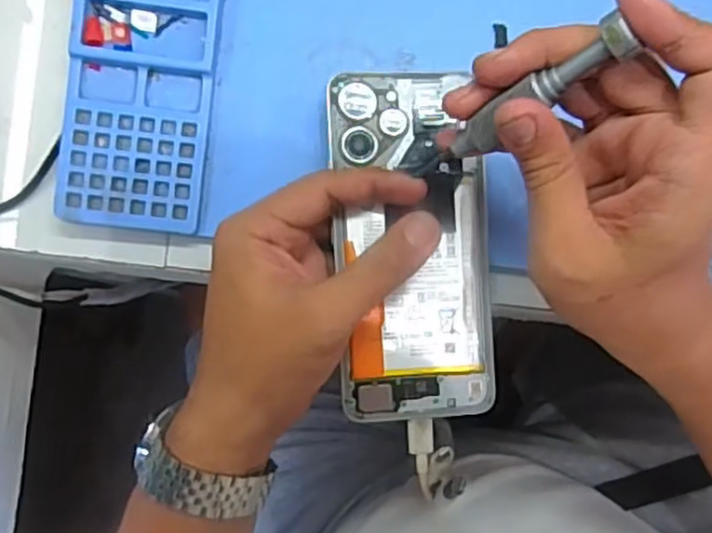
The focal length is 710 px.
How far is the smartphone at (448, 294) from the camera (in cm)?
34.6
